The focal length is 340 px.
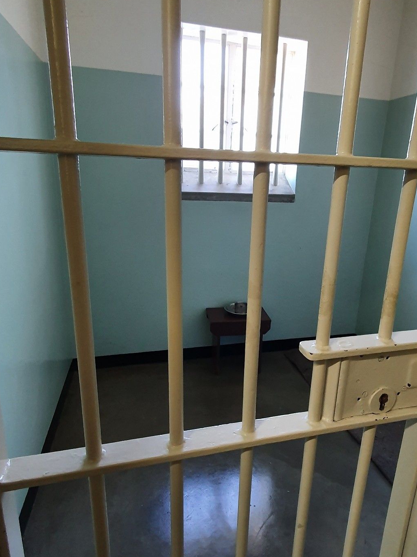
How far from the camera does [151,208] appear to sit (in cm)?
251

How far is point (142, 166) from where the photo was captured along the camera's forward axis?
2.39 metres

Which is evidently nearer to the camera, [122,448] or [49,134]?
[122,448]

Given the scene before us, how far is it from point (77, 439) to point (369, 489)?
1670mm

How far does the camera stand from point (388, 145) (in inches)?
103

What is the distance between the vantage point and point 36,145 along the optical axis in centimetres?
41

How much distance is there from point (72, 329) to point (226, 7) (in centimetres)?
260

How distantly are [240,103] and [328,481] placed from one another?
104 inches

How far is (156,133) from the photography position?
94.0 inches

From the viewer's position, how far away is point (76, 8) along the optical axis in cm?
208

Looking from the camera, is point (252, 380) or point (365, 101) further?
point (365, 101)

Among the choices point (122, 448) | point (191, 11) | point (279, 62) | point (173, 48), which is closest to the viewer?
point (173, 48)

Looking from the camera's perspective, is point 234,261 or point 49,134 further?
point 234,261

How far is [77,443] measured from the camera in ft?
6.84

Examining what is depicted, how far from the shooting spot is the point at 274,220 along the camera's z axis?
265cm

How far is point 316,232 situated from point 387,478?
1781mm

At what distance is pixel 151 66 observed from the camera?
225cm

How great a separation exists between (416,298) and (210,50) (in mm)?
2410

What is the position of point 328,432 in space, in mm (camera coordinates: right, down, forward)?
(235, 295, 646)

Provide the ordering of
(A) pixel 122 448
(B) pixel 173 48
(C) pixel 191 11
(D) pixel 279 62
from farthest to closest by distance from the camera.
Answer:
(D) pixel 279 62 → (C) pixel 191 11 → (A) pixel 122 448 → (B) pixel 173 48

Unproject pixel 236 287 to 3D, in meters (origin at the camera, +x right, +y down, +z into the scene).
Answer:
(0.25, 0.07, 2.84)

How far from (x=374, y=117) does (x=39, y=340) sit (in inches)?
114

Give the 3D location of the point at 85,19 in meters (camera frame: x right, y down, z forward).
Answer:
(-0.75, -1.61, 2.11)
